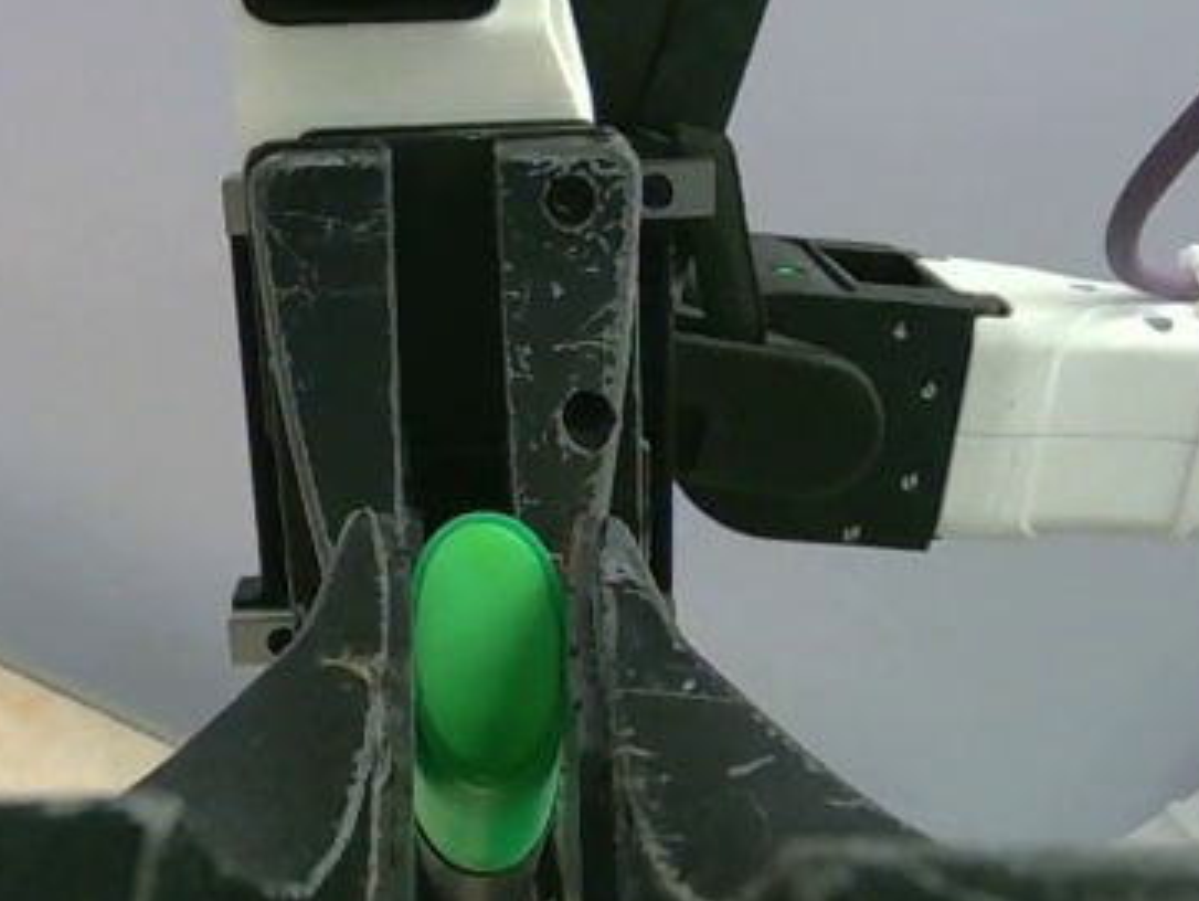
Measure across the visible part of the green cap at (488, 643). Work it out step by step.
Physical size ~ 3.4 cm
Edges: (486, 514), (494, 872)
Size in pixels = sqrt((494 - 486)**2 + (872 - 514)**2) = 358 px
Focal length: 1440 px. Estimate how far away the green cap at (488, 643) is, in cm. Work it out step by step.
Distance = focal length * physical size / size in pixels = 1440 * 3.4 / 358 = 13.7 cm
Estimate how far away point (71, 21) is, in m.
0.649
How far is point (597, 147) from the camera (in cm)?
21.5
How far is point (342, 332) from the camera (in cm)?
21.2
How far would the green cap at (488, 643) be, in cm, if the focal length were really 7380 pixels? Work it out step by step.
Distance = focal length * physical size / size in pixels = 7380 * 3.4 / 358 = 70.1 cm
